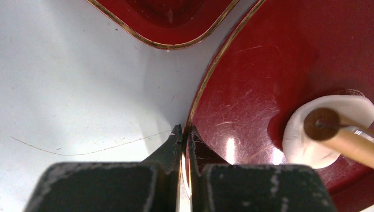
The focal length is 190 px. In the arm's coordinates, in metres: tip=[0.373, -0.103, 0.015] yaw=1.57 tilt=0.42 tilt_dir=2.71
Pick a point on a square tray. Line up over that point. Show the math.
Square tray: at (167, 22)
Spot straight below the gripper: (184, 127)
Gap right in the picture ~ -0.010 m
Gap up in the picture ~ 0.078 m
Picture right, in the arm's axes = (cos(yaw), sin(yaw)) = (cos(1.57), sin(1.57)) = (0.001, 1.000)
Picture up, in the arm's axes = (-sin(yaw), cos(yaw)) = (-1.000, 0.001)
Move = gap right * picture right + gap up * picture up = -0.010 * (0.001, 1.000) + 0.078 * (-1.000, 0.001) = (-0.078, -0.010) m
New position = tip + move = (0.373, -0.103) + (-0.078, -0.010) = (0.295, -0.113) m
Length of the move = sqrt((-0.078)**2 + (-0.010)**2) = 0.079 m
Lined up to begin with (within 0.02 m)? 0.079 >= 0.02, so no
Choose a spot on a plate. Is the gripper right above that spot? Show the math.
Plate: at (265, 65)
Spot straight below the gripper: (184, 127)
Gap right in the picture ~ 0.060 m
Gap up in the picture ~ 0.047 m
Picture right, in the arm's axes = (cos(yaw), sin(yaw)) = (cos(1.57), sin(1.57)) = (0.001, 1.000)
Picture up, in the arm's axes = (-sin(yaw), cos(yaw)) = (-1.000, 0.001)
Move = gap right * picture right + gap up * picture up = 0.060 * (0.001, 1.000) + 0.047 * (-1.000, 0.001) = (-0.047, 0.060) m
New position = tip + move = (0.373, -0.103) + (-0.047, 0.060) = (0.326, -0.043) m
Length of the move = sqrt((-0.047)**2 + 0.060**2) = 0.076 m
Lined up (within 0.02 m)? 0.076 >= 0.02, so no
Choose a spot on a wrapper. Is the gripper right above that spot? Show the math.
Wrapper: at (299, 141)
Spot straight below the gripper: (184, 127)
Gap right in the picture ~ 0.099 m
Gap up in the picture ~ -0.019 m
Picture right, in the arm's axes = (cos(yaw), sin(yaw)) = (cos(1.57), sin(1.57)) = (0.001, 1.000)
Picture up, in the arm's axes = (-sin(yaw), cos(yaw)) = (-1.000, 0.001)
Move = gap right * picture right + gap up * picture up = 0.099 * (0.001, 1.000) + (-0.019) * (-1.000, 0.001) = (0.019, 0.099) m
New position = tip + move = (0.373, -0.103) + (0.019, 0.099) = (0.392, -0.004) m
Length of the move = sqrt(0.019**2 + 0.099**2) = 0.101 m
Lined up (within 0.02 m)? 0.101 >= 0.02, so no
